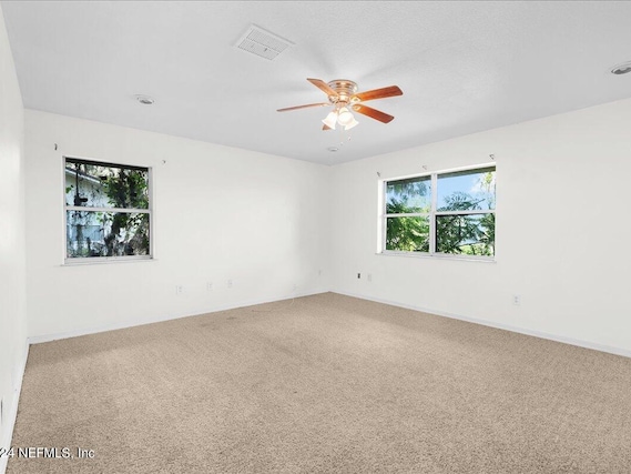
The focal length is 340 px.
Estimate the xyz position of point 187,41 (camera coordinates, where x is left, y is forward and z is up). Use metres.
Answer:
(0.86, 2.33, 1.32)

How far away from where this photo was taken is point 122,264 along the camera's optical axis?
4.25 metres

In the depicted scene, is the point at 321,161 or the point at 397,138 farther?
the point at 321,161

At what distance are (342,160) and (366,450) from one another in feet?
16.1

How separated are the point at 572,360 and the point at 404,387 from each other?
180cm

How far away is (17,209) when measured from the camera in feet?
9.17

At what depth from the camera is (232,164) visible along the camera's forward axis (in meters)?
5.19

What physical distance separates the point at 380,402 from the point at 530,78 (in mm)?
2848

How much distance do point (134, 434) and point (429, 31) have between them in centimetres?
306

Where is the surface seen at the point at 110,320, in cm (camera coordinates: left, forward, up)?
(244, 415, -99)

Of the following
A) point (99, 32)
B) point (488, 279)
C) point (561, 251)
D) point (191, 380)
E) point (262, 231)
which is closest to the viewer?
point (99, 32)

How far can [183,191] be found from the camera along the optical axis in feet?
15.5

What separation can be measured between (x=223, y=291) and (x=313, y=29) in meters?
3.91

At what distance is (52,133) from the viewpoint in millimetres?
3772

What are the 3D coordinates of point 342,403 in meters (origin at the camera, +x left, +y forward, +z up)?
(-0.19, 2.35, -1.16)

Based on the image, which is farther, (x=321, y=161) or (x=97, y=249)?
(x=321, y=161)

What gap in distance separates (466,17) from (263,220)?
4.12 metres

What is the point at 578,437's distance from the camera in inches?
75.9

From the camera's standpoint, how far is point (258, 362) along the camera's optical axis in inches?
122

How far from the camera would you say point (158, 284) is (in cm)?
452

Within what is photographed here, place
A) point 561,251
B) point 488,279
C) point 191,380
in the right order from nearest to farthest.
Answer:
point 191,380, point 561,251, point 488,279

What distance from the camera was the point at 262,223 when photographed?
557cm

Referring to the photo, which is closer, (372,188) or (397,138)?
(397,138)
